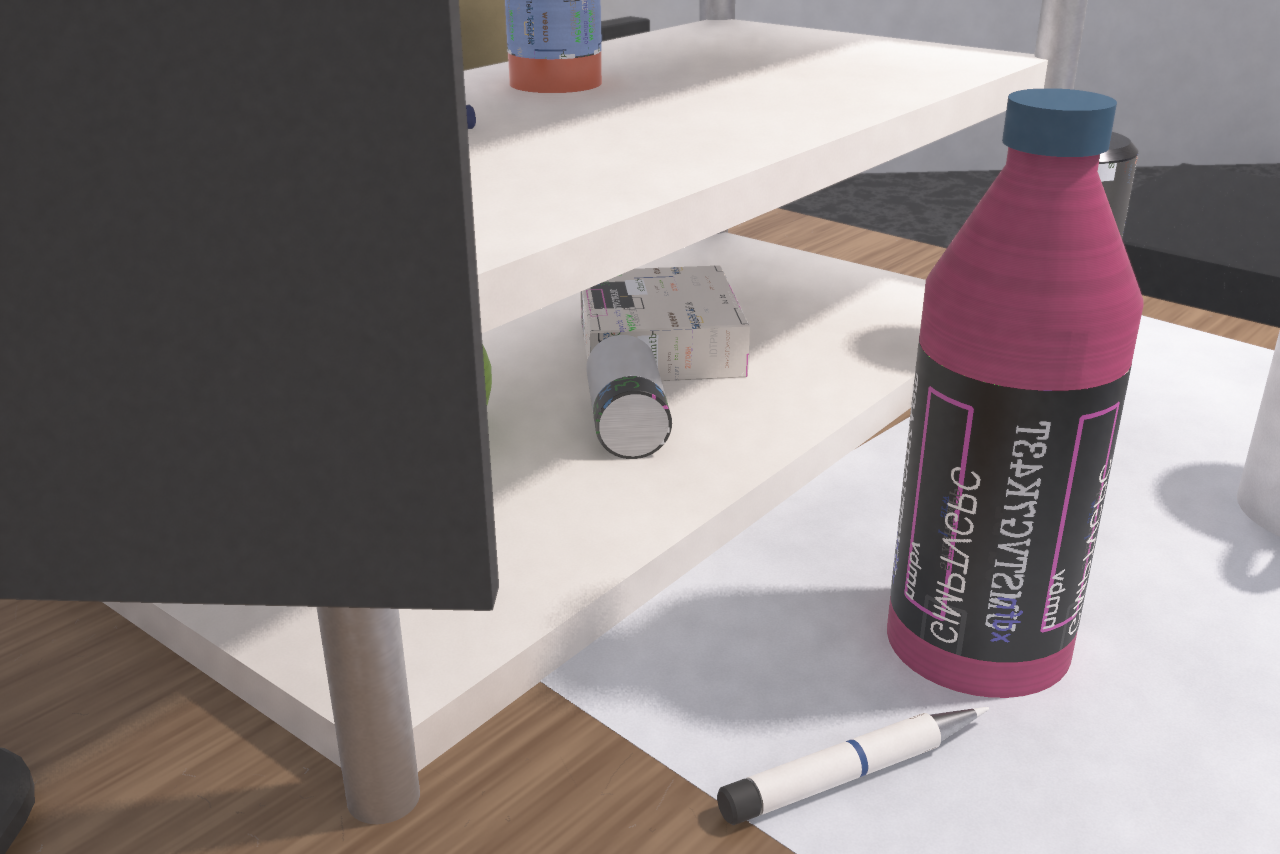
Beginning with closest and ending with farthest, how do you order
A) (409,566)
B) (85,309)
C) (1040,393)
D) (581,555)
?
(85,309) → (409,566) → (1040,393) → (581,555)

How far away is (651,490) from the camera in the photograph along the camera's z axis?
1.625ft

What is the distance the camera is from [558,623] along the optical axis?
0.415m

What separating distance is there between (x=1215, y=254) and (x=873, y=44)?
1594 millimetres

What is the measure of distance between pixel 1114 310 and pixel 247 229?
9.89 inches

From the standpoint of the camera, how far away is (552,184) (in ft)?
1.354

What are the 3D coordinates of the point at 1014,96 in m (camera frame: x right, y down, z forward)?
(0.109, -0.096, 0.349)

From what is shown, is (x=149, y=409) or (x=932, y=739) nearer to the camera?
(x=149, y=409)

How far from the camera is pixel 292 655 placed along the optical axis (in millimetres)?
400

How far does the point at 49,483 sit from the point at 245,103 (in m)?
0.086

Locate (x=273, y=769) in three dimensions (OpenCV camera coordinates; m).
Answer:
(-0.115, 0.108, 0.377)

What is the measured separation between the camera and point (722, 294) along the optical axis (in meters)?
0.616

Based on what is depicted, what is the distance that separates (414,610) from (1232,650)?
0.955 feet

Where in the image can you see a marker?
(839, 764)

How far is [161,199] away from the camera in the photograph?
19.8 cm

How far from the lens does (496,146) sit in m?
0.459

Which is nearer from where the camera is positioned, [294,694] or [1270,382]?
[294,694]

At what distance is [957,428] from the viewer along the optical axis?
0.370m

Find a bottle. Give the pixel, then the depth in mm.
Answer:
(1016, 411), 357 mm
